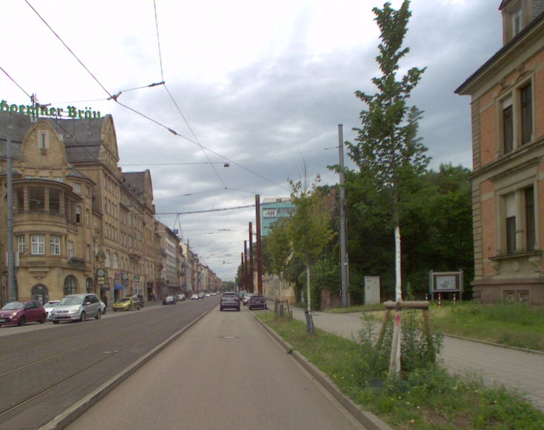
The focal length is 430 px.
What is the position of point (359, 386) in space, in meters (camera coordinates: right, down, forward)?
(1.28, 2.52, 6.29)

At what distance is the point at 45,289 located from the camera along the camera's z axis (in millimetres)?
42763

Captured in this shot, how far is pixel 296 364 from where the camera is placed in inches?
365

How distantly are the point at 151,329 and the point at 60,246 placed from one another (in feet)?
88.7

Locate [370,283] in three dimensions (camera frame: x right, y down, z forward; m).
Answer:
(6.67, 4.82, 30.64)

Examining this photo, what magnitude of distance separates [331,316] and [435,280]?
341 inches

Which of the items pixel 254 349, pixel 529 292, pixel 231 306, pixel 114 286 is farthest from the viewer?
pixel 114 286

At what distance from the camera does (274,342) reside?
13709 mm

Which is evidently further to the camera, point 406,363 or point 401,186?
point 401,186

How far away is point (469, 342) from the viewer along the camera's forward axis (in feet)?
38.1

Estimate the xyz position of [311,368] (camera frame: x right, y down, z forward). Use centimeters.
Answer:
(76, 308, 850)

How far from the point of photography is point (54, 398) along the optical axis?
5243 millimetres

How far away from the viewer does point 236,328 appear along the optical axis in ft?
61.9

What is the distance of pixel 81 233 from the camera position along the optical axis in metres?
45.3

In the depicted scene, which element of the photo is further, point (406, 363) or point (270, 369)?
point (270, 369)

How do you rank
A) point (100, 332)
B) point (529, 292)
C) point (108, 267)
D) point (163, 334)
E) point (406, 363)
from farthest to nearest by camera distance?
point (108, 267), point (529, 292), point (100, 332), point (163, 334), point (406, 363)

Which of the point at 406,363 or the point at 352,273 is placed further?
the point at 352,273

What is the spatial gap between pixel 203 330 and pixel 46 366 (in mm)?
9975

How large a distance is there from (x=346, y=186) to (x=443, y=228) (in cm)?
2666

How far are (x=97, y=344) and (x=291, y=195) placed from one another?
294 inches

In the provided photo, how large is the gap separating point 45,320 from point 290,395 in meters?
23.0

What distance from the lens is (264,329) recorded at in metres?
18.8

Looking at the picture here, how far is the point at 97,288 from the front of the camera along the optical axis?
49891 millimetres
